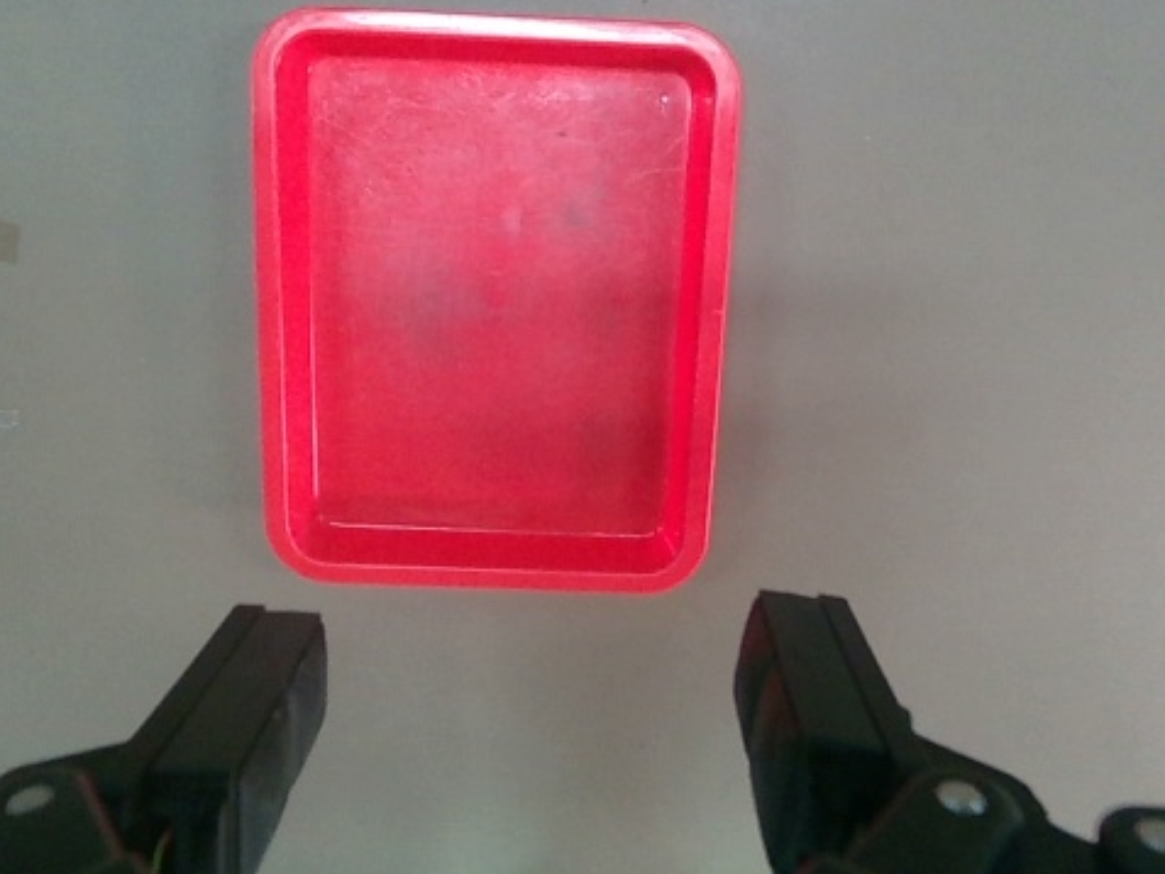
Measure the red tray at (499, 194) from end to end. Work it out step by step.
True size ≈ 32.9 cm
Opposite edges: (475, 584), (500, 18)
Size in pixels = √((500 − 475)² + (584 − 18)²) = 567 px
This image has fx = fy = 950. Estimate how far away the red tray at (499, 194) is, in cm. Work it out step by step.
Distance from the camera = focal length × true size ÷ size in pixels = 950 × 32.9 ÷ 567 = 55.1 cm
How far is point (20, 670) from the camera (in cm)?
61.3
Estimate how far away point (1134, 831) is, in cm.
13.7
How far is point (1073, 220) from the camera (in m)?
0.558
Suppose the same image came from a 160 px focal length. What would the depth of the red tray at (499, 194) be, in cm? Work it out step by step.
Distance from the camera = focal length × true size ÷ size in pixels = 160 × 32.9 ÷ 567 = 9.3 cm
